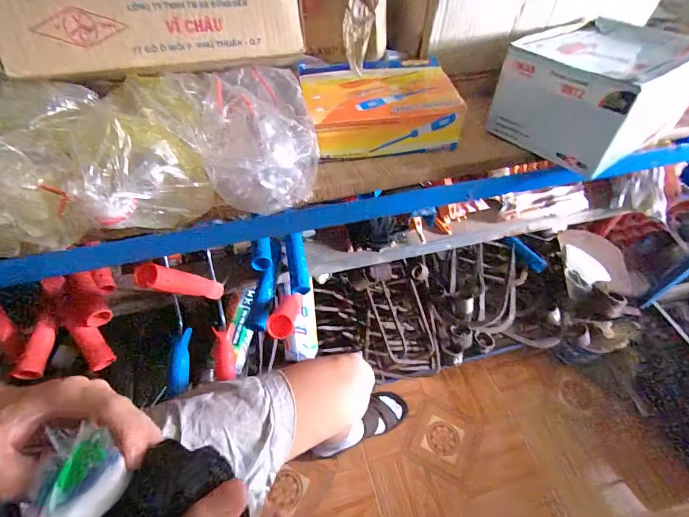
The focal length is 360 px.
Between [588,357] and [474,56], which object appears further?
[588,357]

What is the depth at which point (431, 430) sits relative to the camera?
0.94 m

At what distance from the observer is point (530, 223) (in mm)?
713

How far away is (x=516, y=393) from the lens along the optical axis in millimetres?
1026

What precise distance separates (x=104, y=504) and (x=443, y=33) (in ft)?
1.89

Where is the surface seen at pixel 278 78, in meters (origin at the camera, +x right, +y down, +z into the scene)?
(-0.073, -0.200, 0.402)

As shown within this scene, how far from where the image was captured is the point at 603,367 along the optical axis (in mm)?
994

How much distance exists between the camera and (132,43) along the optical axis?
310mm

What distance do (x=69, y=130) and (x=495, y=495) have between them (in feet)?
3.42

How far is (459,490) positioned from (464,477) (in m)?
0.03

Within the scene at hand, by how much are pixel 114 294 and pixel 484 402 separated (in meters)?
0.93

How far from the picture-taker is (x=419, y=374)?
2.703ft

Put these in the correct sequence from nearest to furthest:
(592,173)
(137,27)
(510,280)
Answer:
1. (137,27)
2. (592,173)
3. (510,280)

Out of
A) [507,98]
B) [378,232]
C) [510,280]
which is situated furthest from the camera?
[510,280]

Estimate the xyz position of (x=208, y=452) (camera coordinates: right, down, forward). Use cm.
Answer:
(-8.8, 12.6, 23.4)

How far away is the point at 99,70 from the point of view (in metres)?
0.32

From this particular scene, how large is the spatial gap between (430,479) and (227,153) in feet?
2.93

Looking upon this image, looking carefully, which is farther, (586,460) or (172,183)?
(586,460)

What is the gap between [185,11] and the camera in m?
0.32

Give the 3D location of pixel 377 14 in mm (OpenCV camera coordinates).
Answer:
(38, -283, 420)

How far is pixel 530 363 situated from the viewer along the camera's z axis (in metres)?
1.08

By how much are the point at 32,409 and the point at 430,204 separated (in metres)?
0.38

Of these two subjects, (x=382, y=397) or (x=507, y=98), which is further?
(x=382, y=397)
